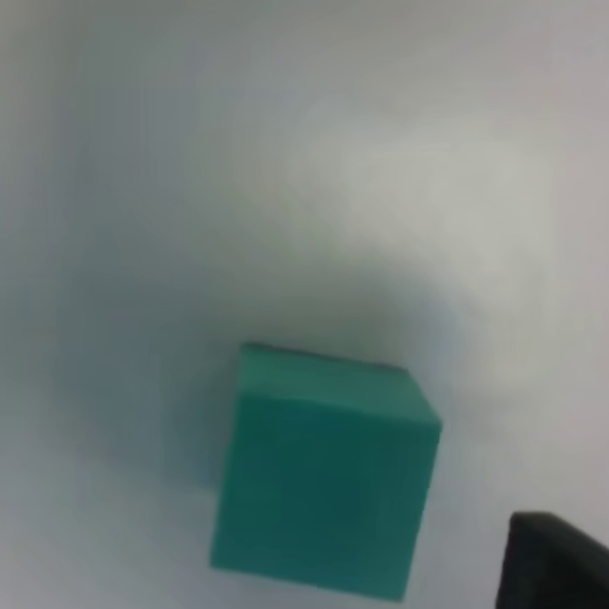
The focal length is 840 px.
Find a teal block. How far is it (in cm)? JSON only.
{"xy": [333, 449], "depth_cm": 17.4}
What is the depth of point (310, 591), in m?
0.223
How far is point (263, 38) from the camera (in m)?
0.190
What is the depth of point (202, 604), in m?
0.227
